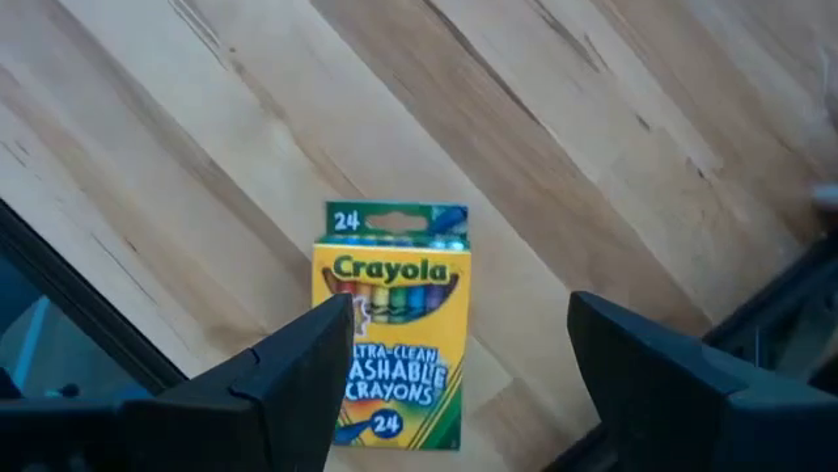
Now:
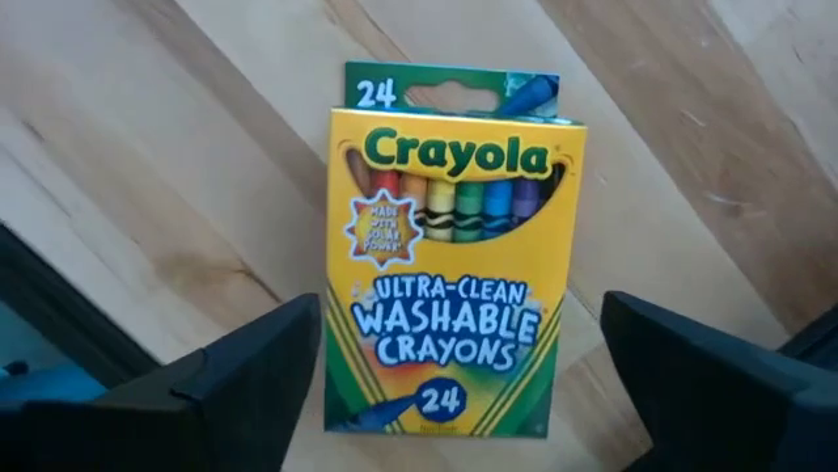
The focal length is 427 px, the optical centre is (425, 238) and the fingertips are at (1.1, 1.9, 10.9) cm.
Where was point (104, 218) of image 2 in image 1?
[175, 303]
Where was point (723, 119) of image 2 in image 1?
[584, 229]
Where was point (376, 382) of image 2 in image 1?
[344, 411]
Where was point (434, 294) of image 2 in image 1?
[378, 355]
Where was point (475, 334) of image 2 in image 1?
[406, 381]
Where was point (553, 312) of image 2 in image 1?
[455, 368]
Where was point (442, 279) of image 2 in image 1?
[384, 346]
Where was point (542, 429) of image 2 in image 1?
[456, 444]
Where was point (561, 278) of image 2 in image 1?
[459, 346]
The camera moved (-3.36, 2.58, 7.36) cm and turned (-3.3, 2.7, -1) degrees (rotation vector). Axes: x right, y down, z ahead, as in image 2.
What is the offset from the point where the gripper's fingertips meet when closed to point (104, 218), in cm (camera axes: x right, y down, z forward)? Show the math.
Match in image 1: (175, 303)
Lens distortion: small
Corrected for the turn = (175, 303) rotated by (3.3, -2.7, 1) degrees = (148, 275)
Disparity in y = 275 - 218 = 57 px
Pixels from centre = 275 - 238 = 37 px
Depth = (focal length * move down - pixels from centre * move ahead) / disparity = (427 * 2.58 - 37 * 7.36) / 57 = (1101.66 - 272.32) / 57 = 829.34 / 57 = 14.5 cm
Right of the camera ~ -11.1 cm
Down from the camera ~ -0.7 cm
From the fingertips = (right, down, depth) - fingertips = (-11.1, -0.7, 14.5) - (1.1, 1.9, 10.9) = (-12.2, -2.6, 3.6) cm
If I closed now, would that point be between the fingertips? no
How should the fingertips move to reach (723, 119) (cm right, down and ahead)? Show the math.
Match in image 1: (584, 229)
Lens distortion: small
Corrected for the turn = (584, 229) rotated by (3.3, -2.7, 1) degrees = (562, 207)
Disparity in x = 562 - 723 = -161 px
Pixels from centre = 562 - 425 = 137 px
Depth = (focal length * move right - pixels from centre * move ahead) / disparity = (427 * (-3.36) - 137 * 7.36) / (-161) = (-1434.72 - 1008.32) / (-161) = -2443.04 / (-161) = 15.2 cm
Right of the camera = (x - centre x) * depth / focal length = (723 - 425) * 15.2 / 427 = 10.6 cm
Down from the camera = (y - centre y) * depth / focal length = (119 - 238) * 15.2 / 427 = -4.2 cm
From the fingertips = (right, down, depth) - fingertips = (10.6, -4.2, 15.2) - (1.1, 1.9, 10.9) = (9.5, -6.1, 4.3) cm
If I closed now, would that point be between the fingertips? no
